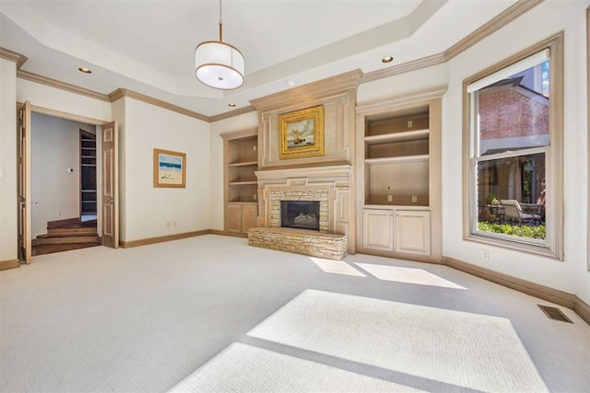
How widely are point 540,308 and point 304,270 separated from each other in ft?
7.83

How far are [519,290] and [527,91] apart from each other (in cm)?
219

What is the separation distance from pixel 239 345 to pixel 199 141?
5411 mm

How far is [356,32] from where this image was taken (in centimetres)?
339

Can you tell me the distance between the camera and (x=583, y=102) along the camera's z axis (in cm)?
204

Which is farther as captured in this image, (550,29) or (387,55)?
(387,55)

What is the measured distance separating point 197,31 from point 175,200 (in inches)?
138

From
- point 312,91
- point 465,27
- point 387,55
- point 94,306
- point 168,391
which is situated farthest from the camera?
point 312,91

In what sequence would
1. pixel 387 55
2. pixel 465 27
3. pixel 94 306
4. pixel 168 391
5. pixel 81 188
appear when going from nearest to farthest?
pixel 168 391
pixel 94 306
pixel 465 27
pixel 387 55
pixel 81 188

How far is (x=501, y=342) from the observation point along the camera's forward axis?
1.66 metres

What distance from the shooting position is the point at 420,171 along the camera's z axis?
3.97 meters

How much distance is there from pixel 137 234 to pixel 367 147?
15.8 feet

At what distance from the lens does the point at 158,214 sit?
5125mm

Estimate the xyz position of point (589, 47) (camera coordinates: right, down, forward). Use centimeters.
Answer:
(246, -125, 196)

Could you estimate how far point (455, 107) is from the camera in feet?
10.9

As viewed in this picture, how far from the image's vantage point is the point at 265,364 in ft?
4.74

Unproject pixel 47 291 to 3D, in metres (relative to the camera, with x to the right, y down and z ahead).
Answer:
(-2.66, 1.02, 2.53)

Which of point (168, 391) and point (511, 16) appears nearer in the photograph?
point (168, 391)

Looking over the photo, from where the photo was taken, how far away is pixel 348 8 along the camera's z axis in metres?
2.96

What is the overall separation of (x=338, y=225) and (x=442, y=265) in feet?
5.36

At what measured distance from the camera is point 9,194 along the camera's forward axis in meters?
3.37

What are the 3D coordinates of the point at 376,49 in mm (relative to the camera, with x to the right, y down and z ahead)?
(1142, -2065, 3293)

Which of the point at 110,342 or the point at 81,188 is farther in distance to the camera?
the point at 81,188
